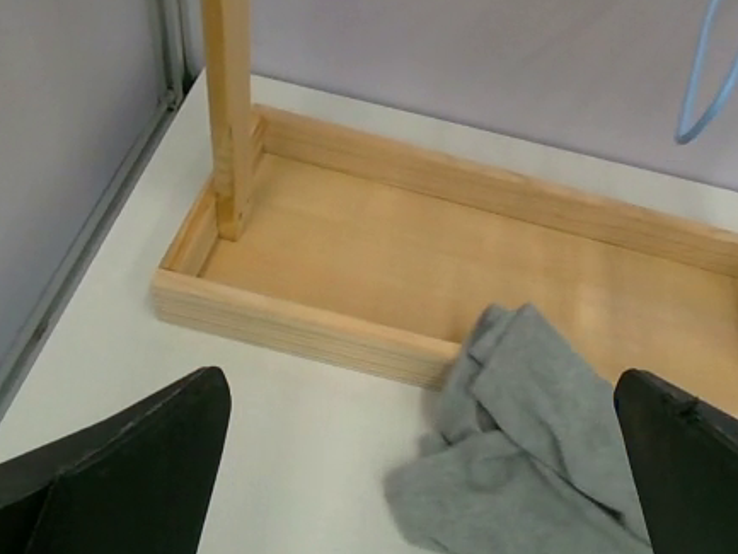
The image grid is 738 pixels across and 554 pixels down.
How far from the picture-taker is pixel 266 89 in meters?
0.765

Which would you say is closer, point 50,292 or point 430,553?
point 430,553

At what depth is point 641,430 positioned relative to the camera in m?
0.134

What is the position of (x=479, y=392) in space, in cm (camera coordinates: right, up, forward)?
(8.4, -8.8, 49.6)

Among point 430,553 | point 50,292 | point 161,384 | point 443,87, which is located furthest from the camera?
point 443,87

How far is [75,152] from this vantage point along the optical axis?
0.609m

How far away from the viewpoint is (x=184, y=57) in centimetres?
76.3

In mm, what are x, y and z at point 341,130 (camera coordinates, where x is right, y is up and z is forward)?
(-25, 143, 663)

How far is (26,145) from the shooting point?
536 mm

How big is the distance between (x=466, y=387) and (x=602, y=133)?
0.401 metres

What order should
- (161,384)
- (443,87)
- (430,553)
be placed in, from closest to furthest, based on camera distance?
(430,553) → (161,384) → (443,87)

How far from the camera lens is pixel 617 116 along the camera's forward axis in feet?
2.385

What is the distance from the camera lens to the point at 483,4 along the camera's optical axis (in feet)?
2.167

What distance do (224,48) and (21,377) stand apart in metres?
0.293

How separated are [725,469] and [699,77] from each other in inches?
27.21

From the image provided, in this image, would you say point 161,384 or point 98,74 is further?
point 98,74

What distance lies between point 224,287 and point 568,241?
13.78 inches

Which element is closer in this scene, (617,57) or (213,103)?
(213,103)

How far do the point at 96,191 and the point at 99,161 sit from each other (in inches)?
1.14

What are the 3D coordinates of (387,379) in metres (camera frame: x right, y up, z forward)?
(0.016, -0.085, 0.551)

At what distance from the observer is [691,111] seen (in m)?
0.703

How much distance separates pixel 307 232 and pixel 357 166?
0.095 m

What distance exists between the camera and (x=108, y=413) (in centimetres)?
50.7
